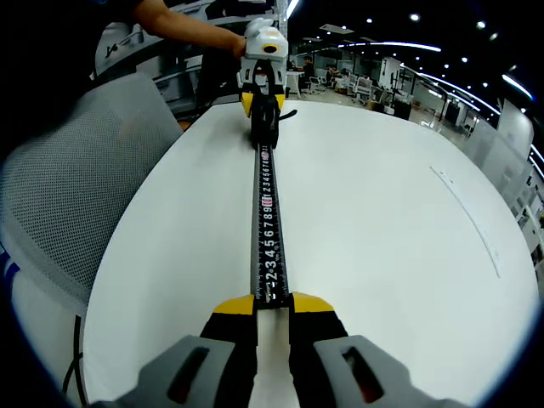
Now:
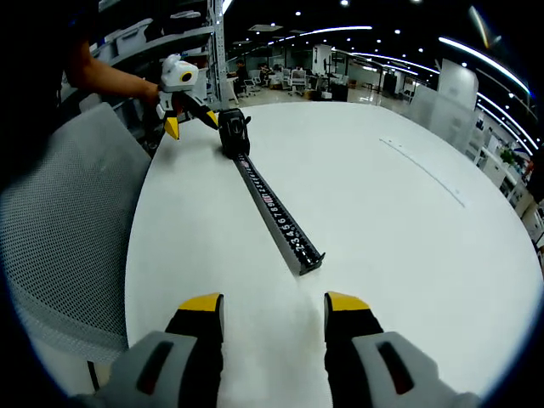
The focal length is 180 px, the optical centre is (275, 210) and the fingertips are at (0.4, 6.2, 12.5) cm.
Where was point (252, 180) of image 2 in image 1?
[261, 175]
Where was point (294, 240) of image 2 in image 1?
[269, 254]
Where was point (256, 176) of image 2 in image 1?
[270, 171]
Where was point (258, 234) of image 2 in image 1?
[243, 238]
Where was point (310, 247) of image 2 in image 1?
[281, 265]
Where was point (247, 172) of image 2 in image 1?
[261, 166]
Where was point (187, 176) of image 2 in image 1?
[206, 157]
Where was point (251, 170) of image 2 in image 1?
[268, 163]
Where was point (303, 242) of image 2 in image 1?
[277, 258]
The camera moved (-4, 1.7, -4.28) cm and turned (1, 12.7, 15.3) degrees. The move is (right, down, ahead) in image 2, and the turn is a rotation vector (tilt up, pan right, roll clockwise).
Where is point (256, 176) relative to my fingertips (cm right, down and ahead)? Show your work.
Same point in image 1: (270, 171)
Lens distortion: small
With the camera's turn undone = (270, 171) rotated by (-1, -12.7, -15.3) degrees = (219, 181)
Parallax in x = 219 - 256 = -37 px
Pixels from centre = 219 - 275 = -56 px
Depth = (focal length · move right - pixels from centre · move ahead) / parallax = (180 · (-4) - (-56) · (-4.28)) / (-37) = (-720 - 239.68) / (-37) = -959.68 / (-37) = 25.9 cm
Right of the camera = (x - centre x) · depth / focal length = (256 - 275) · 25.9 / 180 = -2.7 cm
Down from the camera = (y - centre y) · depth / focal length = (176 - 210) · 25.9 / 180 = -4.9 cm
Offset = (right, down, depth) - fingertips = (-2.7, -4.9, 25.9) - (0.4, 6.2, 12.5) = (-3.1, -11.1, 13.4) cm
Between the fingers? no
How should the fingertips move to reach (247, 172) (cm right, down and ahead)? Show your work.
Same point in image 1: (261, 166)
Lens distortion: small
With the camera's turn undone = (261, 166) rotated by (-1, -12.7, -15.3) degrees = (209, 178)
Parallax in x = 209 - 247 = -38 px
Pixels from centre = 209 - 275 = -66 px
Depth = (focal length · move right - pixels from centre · move ahead) / parallax = (180 · (-4) - (-66) · (-4.28)) / (-38) = (-720 - 282.48) / (-38) = -1002.48 / (-38) = 26.4 cm
Right of the camera = (x - centre x) · depth / focal length = (247 - 275) · 26.4 / 180 = -4.1 cm
Down from the camera = (y - centre y) · depth / focal length = (172 - 210) · 26.4 / 180 = -5.6 cm
Offset = (right, down, depth) - fingertips = (-4.1, -5.6, 26.4) - (0.4, 6.2, 12.5) = (-4.5, -11.8, 13.9) cm
Between the fingers? no
